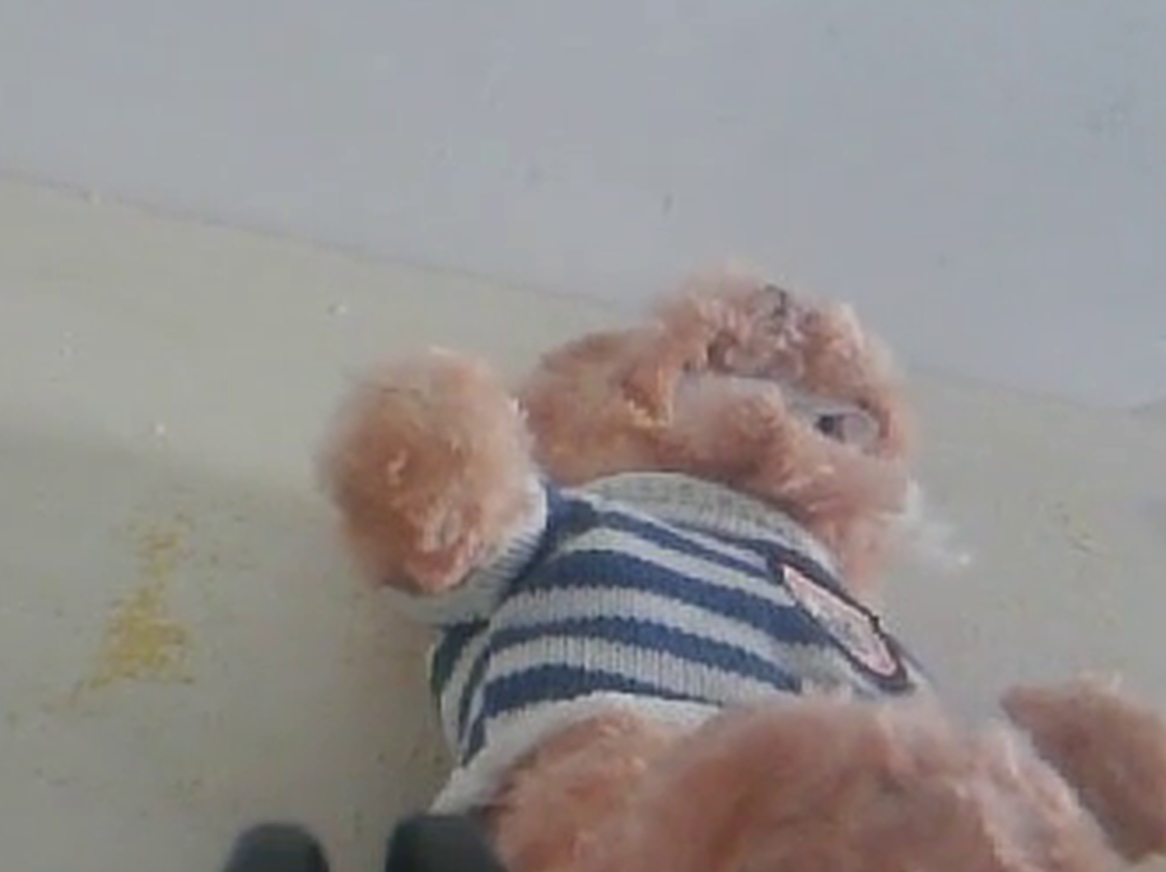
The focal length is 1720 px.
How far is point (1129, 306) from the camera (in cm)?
67.7
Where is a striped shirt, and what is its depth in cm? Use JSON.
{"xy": [660, 597], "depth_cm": 36.2}
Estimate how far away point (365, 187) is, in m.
0.66
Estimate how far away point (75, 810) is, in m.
0.39
